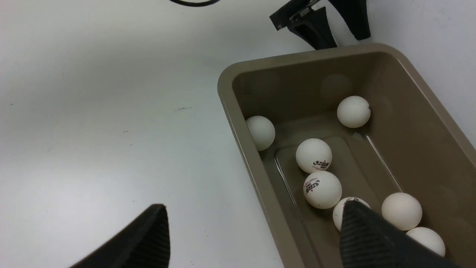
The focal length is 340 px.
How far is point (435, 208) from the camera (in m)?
0.37
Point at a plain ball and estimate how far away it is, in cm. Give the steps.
Pixel: (260, 125)
Edge pixels: (256, 115), (268, 146)
Apparent span = sqrt((268 - 256)**2 + (146 - 115)**2) = 33 px
Real span ~ 3.8 cm
Distance from the camera = focal length * real span / apparent span = 340 * 3.8 / 33 = 39.2 cm
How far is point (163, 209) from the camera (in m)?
0.11
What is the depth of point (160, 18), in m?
0.49
